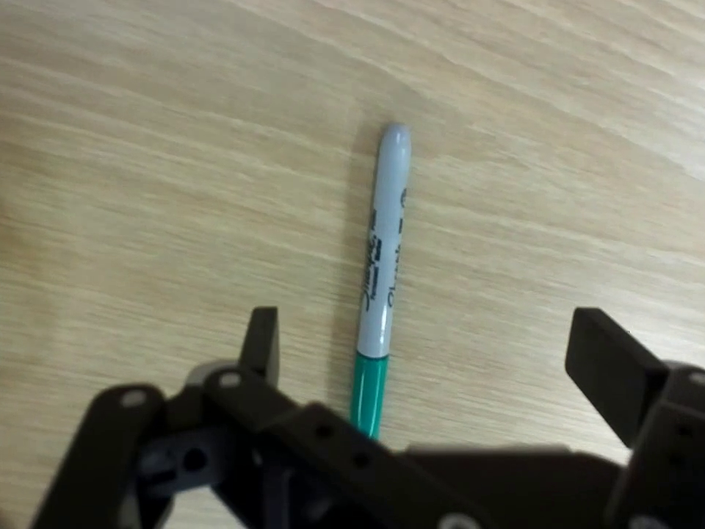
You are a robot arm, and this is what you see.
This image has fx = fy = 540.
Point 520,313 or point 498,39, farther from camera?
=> Of point 520,313 and point 498,39, the more distant from the viewpoint is point 520,313.
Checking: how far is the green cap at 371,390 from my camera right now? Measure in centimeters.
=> From the lens, the green cap at 371,390 is about 20.5 centimeters away.
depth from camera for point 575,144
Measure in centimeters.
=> Point 575,144 sits 19.7 centimeters from the camera.
